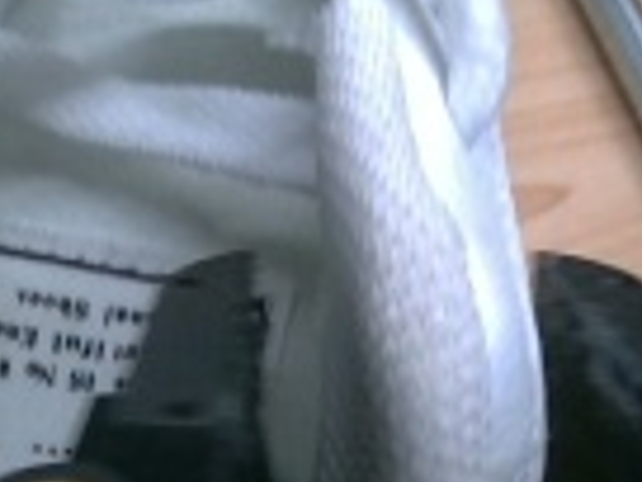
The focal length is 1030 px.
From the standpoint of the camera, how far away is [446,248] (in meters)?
0.09

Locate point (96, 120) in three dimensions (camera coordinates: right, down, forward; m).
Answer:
(-0.025, -0.013, 0.114)

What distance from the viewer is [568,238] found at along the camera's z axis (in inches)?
7.34

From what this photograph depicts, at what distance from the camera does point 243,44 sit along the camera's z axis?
0.379ft

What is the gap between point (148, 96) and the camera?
0.377ft

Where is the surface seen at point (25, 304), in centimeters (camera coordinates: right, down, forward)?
(-3.2, 0.7, 11.1)

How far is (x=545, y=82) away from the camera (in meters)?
0.20

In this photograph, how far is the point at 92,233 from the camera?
0.11m

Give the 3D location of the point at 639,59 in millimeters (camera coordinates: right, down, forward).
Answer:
(60, -34, 197)

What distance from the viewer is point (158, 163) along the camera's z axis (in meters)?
0.12

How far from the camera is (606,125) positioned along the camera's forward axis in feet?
0.65

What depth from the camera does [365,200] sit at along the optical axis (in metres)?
0.09
